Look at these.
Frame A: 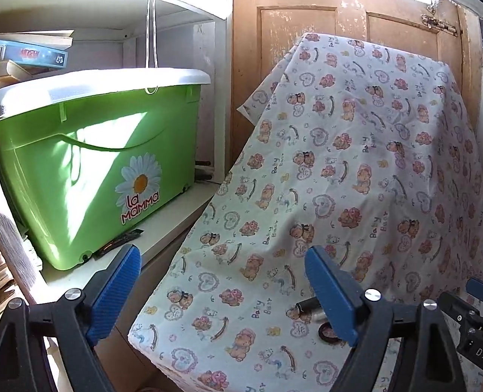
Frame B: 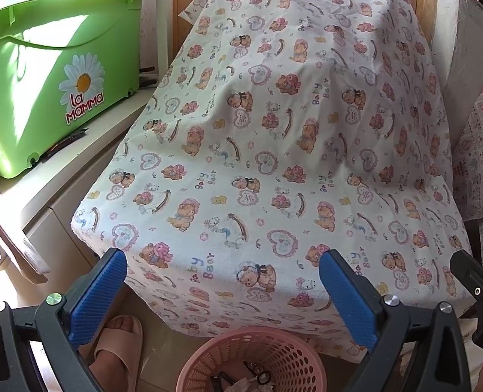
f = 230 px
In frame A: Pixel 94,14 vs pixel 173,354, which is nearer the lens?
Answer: pixel 173,354
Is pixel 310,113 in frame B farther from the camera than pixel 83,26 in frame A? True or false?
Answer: false
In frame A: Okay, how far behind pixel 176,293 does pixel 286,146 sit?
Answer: 104 millimetres
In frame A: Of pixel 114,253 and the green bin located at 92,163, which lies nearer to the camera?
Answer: the green bin located at 92,163
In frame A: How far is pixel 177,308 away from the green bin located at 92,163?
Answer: 230 millimetres
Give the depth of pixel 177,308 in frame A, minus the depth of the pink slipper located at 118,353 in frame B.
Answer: -92 millimetres
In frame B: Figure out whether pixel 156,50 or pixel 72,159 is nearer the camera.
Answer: pixel 72,159
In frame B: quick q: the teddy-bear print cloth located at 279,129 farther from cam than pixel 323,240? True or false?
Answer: true
